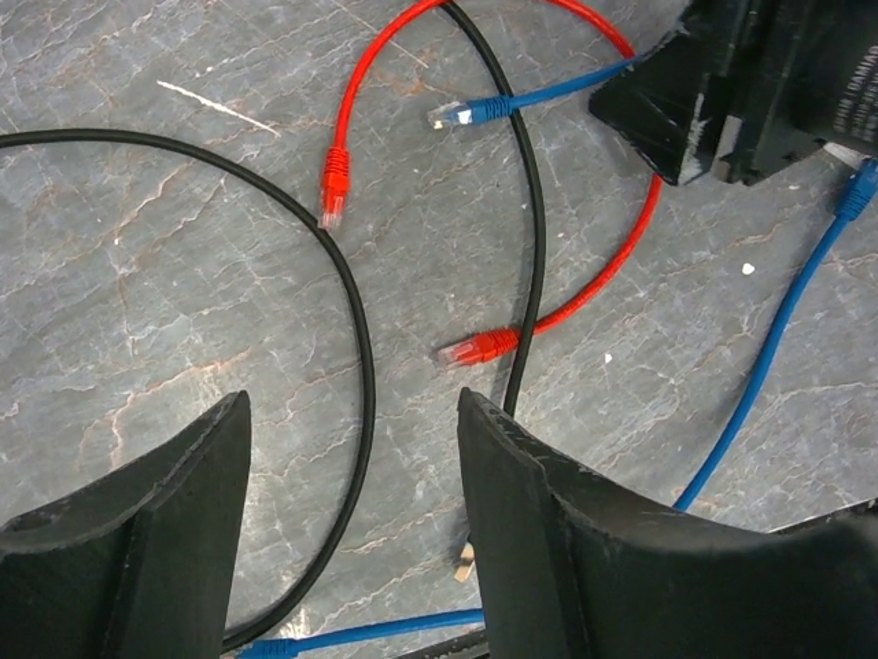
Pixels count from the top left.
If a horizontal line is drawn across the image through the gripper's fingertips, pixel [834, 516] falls below it.
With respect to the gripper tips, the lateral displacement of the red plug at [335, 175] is 0.5in to the left.
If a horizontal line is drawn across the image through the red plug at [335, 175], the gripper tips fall below it.
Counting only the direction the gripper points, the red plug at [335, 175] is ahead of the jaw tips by 7.0in.
